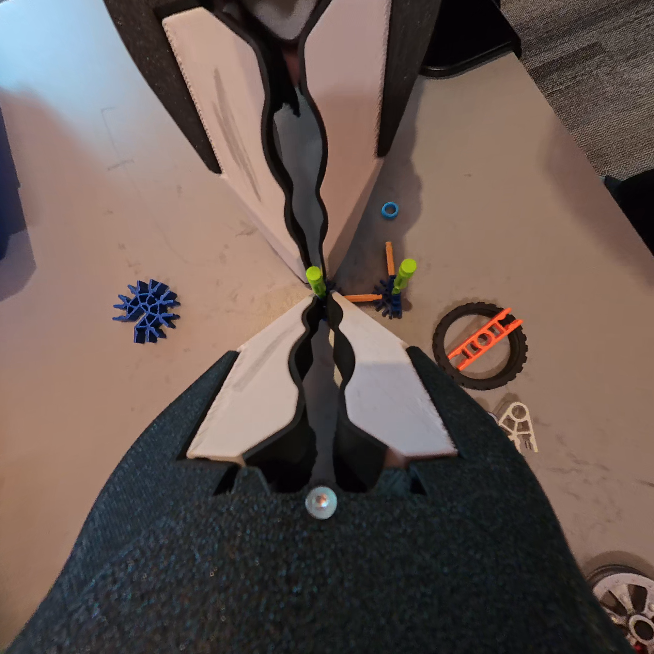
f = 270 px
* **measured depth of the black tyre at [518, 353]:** 137 millimetres.
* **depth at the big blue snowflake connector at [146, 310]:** 160 millimetres.
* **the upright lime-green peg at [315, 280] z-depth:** 113 millimetres.
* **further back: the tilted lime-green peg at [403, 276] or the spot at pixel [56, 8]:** The spot at pixel [56, 8].
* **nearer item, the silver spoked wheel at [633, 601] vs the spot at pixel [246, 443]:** The spot at pixel [246, 443].
